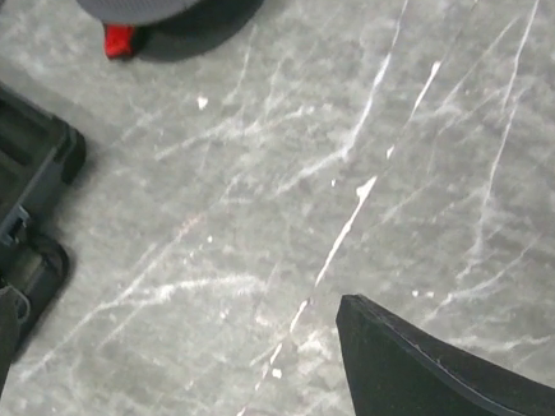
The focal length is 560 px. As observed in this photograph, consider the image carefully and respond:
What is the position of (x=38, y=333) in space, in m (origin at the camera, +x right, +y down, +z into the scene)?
(-0.227, 0.120, 0.496)

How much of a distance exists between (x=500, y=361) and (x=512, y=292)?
5.0 centimetres

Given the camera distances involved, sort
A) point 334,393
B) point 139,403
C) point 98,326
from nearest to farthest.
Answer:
1. point 334,393
2. point 139,403
3. point 98,326

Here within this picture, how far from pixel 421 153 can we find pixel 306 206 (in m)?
0.10

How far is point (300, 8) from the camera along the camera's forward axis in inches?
21.16

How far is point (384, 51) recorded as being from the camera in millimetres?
502

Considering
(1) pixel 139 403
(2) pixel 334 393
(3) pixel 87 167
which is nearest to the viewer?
(2) pixel 334 393

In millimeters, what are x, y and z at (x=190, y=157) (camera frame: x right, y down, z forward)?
(-82, -47, 516)

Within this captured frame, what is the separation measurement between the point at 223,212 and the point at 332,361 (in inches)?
6.18

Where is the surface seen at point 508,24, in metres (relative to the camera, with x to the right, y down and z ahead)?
(0.183, -0.147, 0.483)

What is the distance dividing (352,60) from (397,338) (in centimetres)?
42.7

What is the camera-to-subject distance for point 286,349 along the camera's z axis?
44.1 centimetres

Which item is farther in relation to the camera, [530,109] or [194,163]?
[194,163]

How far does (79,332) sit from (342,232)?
0.25 m

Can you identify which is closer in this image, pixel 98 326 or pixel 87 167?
pixel 98 326

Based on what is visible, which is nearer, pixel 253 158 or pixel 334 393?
pixel 334 393

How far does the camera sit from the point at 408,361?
0.337 ft

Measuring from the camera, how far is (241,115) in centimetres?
51.7

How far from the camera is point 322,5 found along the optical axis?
53.3 centimetres

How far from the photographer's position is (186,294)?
474mm

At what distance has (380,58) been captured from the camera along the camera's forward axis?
1.644 feet

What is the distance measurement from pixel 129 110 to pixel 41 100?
117mm

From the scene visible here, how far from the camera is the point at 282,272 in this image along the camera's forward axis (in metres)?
0.46
